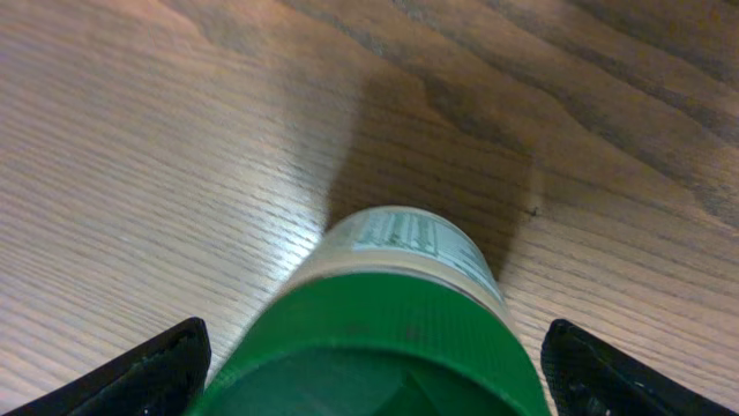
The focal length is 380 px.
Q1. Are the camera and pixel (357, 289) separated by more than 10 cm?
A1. no

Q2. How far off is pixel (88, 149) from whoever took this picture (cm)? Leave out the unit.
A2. 14.1

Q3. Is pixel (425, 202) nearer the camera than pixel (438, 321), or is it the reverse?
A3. pixel (438, 321)

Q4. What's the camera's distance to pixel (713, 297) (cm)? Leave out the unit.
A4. 12.2

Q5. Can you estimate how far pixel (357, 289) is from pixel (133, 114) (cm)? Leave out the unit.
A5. 11.7

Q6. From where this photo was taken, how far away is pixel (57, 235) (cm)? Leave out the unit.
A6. 15.2

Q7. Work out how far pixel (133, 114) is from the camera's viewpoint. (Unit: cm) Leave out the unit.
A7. 13.5

